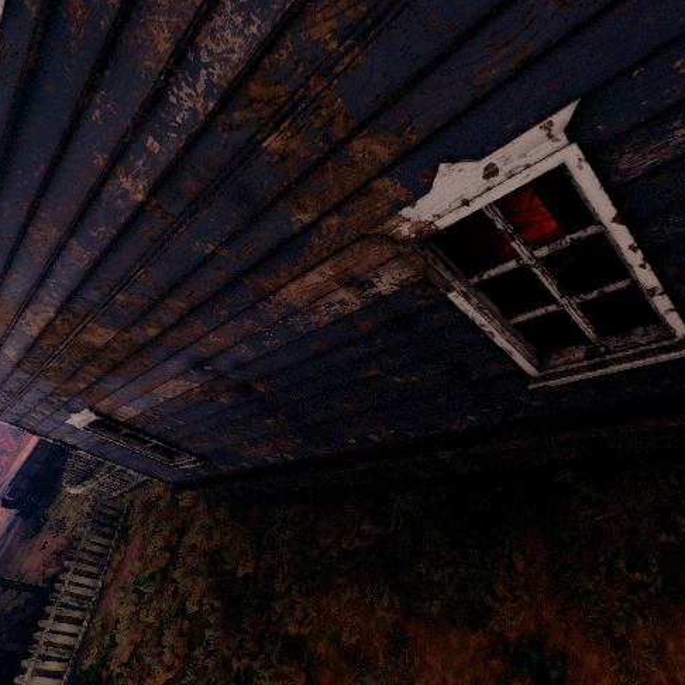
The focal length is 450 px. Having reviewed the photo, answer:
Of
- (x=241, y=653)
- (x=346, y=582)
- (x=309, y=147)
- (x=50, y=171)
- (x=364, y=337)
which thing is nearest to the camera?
(x=309, y=147)

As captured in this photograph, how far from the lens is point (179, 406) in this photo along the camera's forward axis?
16.7ft

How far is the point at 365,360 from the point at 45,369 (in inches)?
145

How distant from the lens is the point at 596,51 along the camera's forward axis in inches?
57.0

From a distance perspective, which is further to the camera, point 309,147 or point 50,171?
point 50,171

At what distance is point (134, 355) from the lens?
4293 mm

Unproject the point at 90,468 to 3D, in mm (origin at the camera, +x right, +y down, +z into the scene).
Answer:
(-9319, 4723, 17674)

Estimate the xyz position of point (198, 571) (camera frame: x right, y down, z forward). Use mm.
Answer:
(-2637, 4247, 8575)

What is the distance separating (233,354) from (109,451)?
4.86 m

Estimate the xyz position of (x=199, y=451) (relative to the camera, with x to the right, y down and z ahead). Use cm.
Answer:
(-194, 150, 638)

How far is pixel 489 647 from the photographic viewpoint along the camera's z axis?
13.8 feet

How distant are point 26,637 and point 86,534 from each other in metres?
4.91

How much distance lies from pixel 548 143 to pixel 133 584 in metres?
11.7

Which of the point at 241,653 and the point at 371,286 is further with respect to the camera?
the point at 241,653

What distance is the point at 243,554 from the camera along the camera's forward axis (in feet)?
26.0

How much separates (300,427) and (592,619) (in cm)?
317

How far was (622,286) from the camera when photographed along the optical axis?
2281 mm

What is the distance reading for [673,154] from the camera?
1633mm

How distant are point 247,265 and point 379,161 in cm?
115

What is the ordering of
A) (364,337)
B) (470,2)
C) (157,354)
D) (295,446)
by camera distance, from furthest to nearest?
(295,446)
(157,354)
(364,337)
(470,2)

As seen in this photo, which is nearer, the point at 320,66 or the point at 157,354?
the point at 320,66

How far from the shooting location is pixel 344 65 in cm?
170

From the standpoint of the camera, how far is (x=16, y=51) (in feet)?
6.62
